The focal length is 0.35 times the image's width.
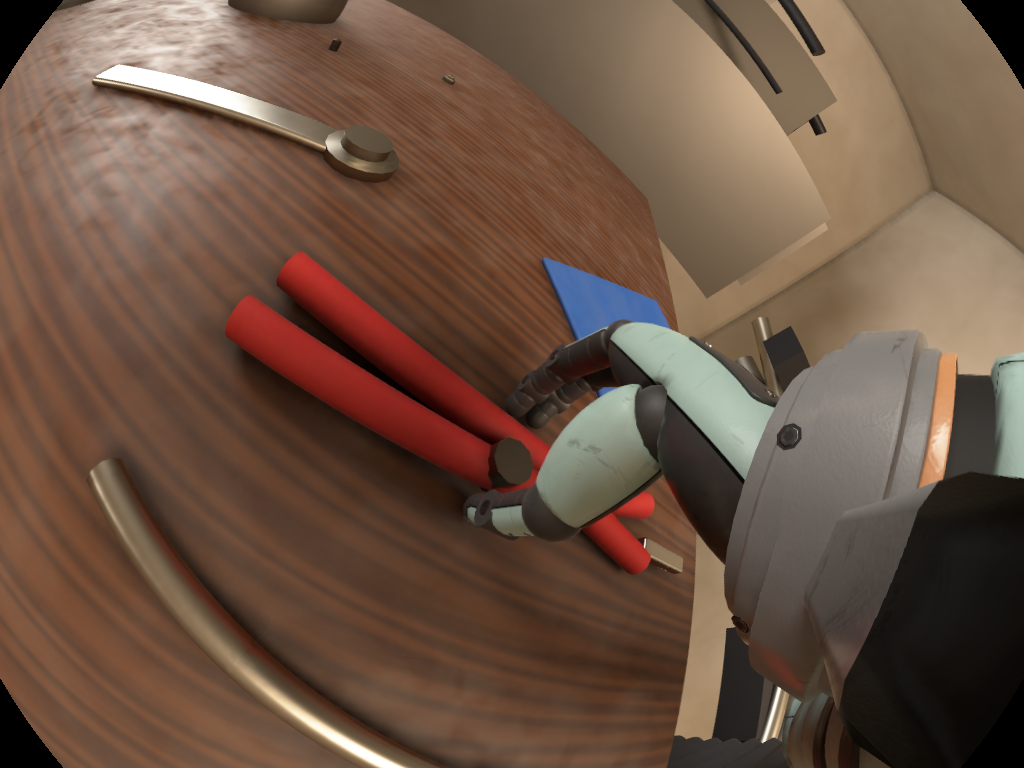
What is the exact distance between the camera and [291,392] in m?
0.116

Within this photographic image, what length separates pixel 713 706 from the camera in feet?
2.665

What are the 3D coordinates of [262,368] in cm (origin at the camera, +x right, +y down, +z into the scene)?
(-9.4, -0.6, 11.1)

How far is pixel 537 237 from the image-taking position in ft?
0.970

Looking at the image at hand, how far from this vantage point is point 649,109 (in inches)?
30.51

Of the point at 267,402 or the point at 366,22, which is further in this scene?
the point at 366,22

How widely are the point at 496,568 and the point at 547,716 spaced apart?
0.268 feet

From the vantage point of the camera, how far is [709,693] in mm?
869

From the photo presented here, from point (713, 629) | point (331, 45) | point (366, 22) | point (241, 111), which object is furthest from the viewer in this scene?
point (713, 629)

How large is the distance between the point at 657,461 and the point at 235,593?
0.129 m

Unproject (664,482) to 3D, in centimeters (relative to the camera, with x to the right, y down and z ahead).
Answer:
(12.0, 7.7, 25.5)

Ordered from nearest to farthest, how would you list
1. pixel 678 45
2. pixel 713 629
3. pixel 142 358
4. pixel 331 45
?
pixel 142 358 → pixel 331 45 → pixel 678 45 → pixel 713 629

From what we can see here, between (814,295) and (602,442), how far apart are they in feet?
7.957

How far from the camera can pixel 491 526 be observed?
111mm

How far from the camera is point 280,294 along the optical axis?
0.127 metres

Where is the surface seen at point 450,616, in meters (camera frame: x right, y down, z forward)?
(-0.024, 0.090, 0.116)

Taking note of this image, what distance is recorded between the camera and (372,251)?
17.0 cm

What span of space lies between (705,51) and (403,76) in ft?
3.037

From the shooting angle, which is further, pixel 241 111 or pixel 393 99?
pixel 393 99

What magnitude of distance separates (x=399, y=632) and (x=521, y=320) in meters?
0.185

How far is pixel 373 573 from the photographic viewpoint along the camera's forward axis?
0.107 meters

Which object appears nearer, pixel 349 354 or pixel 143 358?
pixel 143 358

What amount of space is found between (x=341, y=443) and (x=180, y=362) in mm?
71
